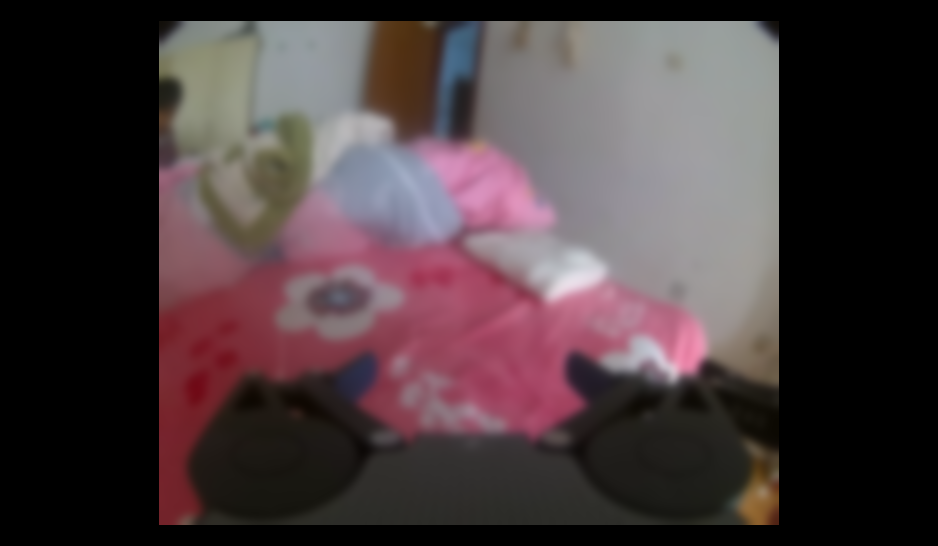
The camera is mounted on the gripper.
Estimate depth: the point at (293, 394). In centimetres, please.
8.0 cm

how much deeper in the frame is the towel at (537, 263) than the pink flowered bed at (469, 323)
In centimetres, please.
10.5 cm

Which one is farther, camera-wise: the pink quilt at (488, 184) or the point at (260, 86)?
The point at (260, 86)

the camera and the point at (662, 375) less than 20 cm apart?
No

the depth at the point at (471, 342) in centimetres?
43.0 cm

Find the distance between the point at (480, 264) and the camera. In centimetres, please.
69.9 cm

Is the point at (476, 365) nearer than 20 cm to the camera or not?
No

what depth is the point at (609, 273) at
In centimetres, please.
142.0 cm

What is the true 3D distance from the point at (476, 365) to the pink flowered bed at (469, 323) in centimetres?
10.5 cm

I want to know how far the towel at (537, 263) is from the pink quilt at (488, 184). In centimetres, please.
31.1 cm

